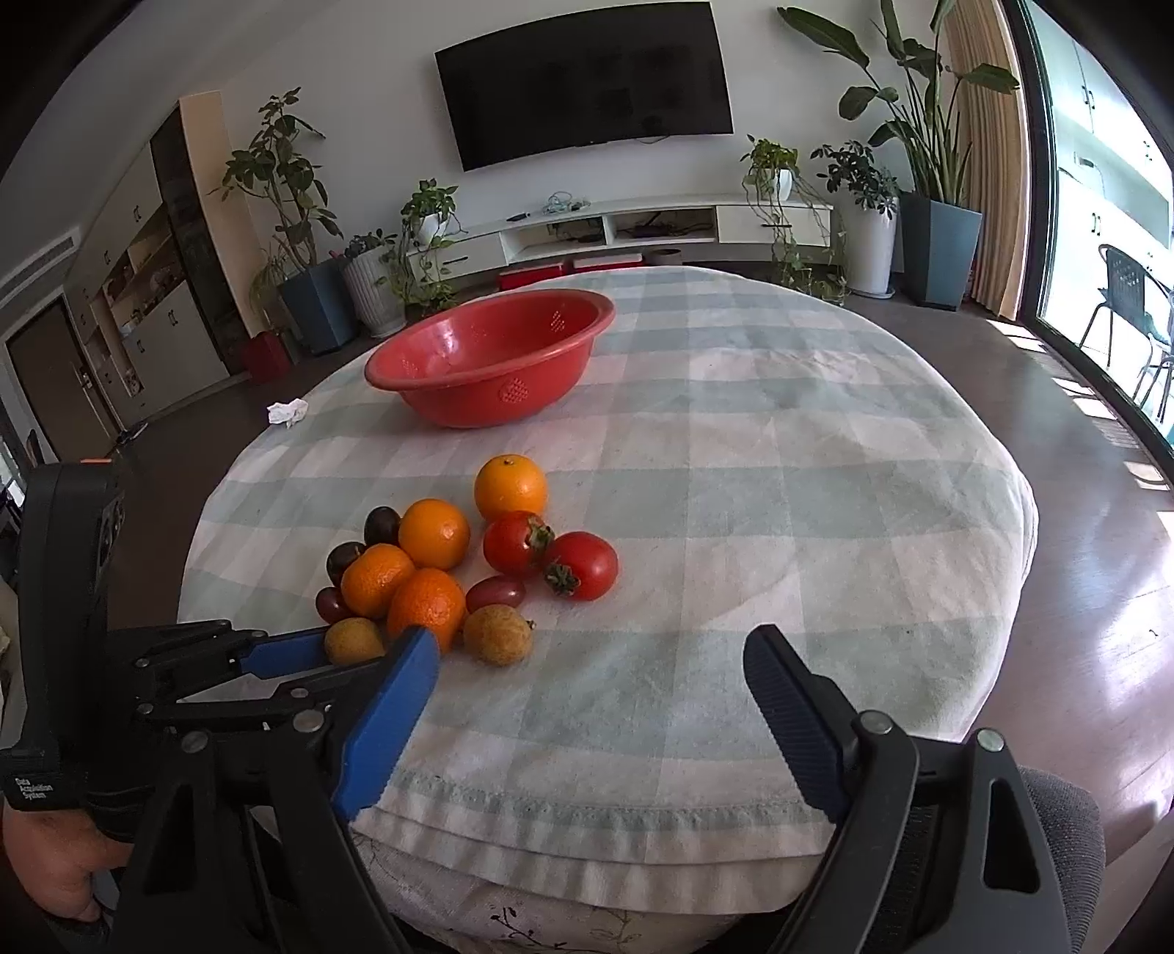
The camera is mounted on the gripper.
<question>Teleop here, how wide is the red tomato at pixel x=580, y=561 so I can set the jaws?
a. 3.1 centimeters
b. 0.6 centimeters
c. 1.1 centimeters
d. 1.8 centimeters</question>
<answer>a.</answer>
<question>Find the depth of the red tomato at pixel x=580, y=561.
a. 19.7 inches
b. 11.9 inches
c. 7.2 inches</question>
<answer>c.</answer>
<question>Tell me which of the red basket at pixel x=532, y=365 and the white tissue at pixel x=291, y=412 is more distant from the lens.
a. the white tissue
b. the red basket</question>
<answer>a.</answer>
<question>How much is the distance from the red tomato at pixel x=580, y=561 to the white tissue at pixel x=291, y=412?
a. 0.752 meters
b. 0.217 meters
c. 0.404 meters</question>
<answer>c.</answer>
